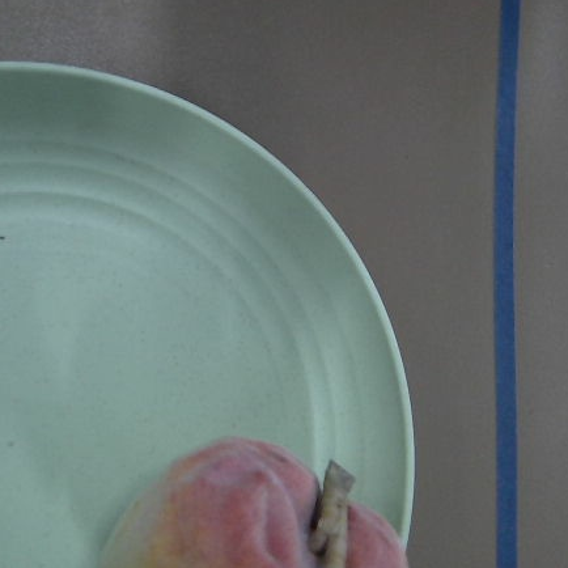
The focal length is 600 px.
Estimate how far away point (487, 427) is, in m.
0.24
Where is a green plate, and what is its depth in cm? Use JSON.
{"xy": [55, 282], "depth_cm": 19.2}
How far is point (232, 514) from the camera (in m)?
0.14
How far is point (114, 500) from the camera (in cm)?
19.2
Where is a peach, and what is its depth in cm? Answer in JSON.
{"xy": [220, 526], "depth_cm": 13.4}
